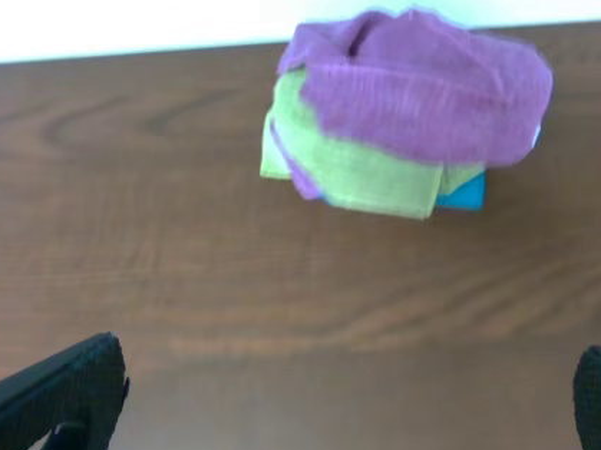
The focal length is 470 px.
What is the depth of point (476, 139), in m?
0.349
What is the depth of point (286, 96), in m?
0.367
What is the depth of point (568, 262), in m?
0.421
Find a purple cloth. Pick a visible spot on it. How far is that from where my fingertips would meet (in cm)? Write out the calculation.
Where the fingertips would meet: at (346, 379), depth ≈ 9.5 cm
Purple cloth: at (423, 89), depth ≈ 32.5 cm
Ahead = object depth − fingertip depth = 32.5 − 9.5 = 23.0 cm
Right of the fingertips ≈ 5.4 cm
Down from the fingertips ≈ -11.8 cm
Distance = √(ahead² + right² + down²) = √(23.0² + 5.4² + (-11.8)²) = 26.4 cm
